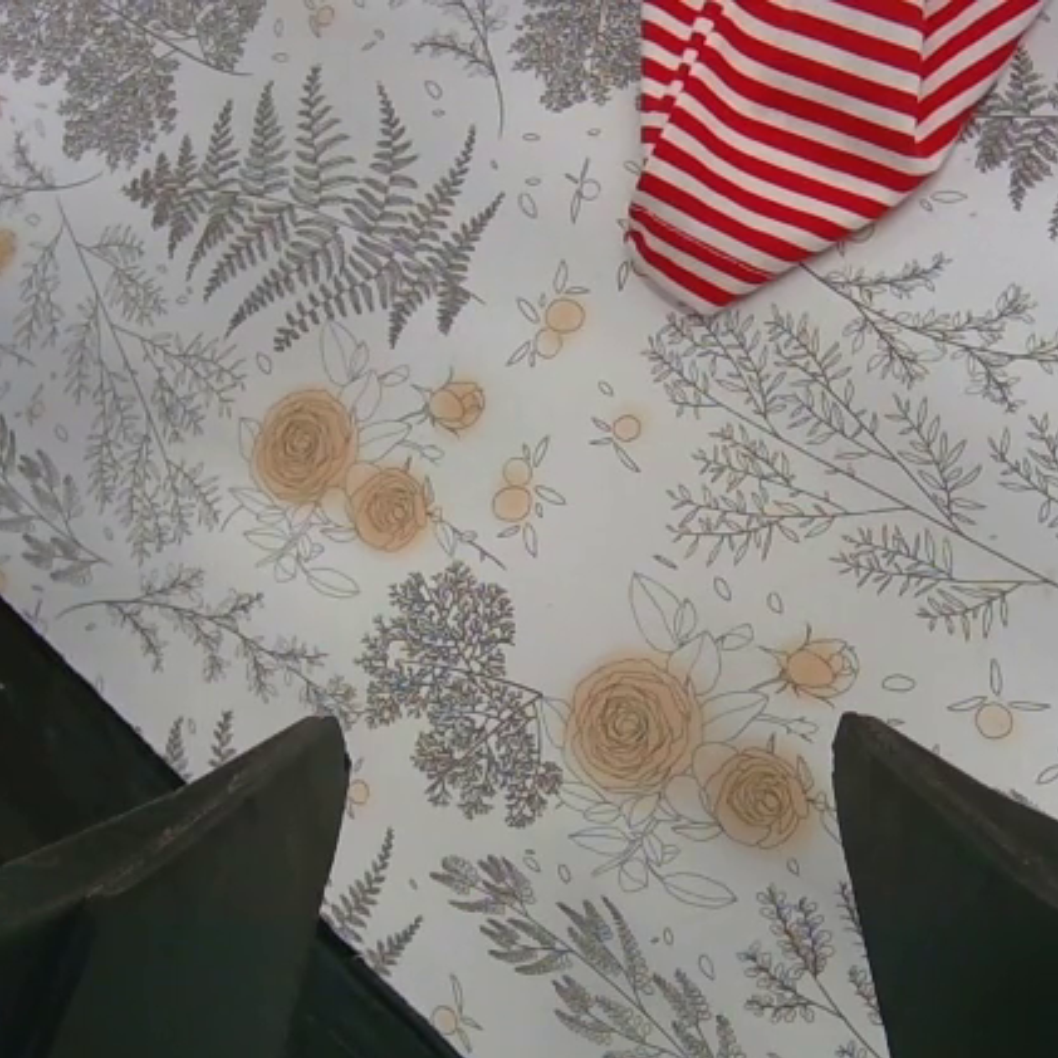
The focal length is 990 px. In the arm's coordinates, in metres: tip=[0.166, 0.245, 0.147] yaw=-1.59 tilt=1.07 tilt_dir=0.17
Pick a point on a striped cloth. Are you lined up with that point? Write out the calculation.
Striped cloth: at (792, 114)
Going straight down, the gripper lands at: (745, 759)
Error right in the image ≈ 0.022 m
Error up in the image ≈ 0.175 m
Image right, in the arm's axes = (cos(yaw), sin(yaw)) = (cos(-1.59), sin(-1.59)) = (-0.019, -1.000)
Image up, in the arm's axes = (-sin(yaw), cos(yaw)) = (1.000, -0.019)
Move = error right × image right + error up × image up = 0.022 × (-0.019, -1.000) + 0.175 × (1.000, -0.019) = (0.175, -0.025) m
Goal = tip + move = (0.166, 0.245) + (0.175, -0.025) = (0.341, 0.220) m
Distance to move = √(0.175² + (-0.025)²) = 0.177 m
Lined up (within 0.02 m)? 0.177 ≥ 0.02, so no
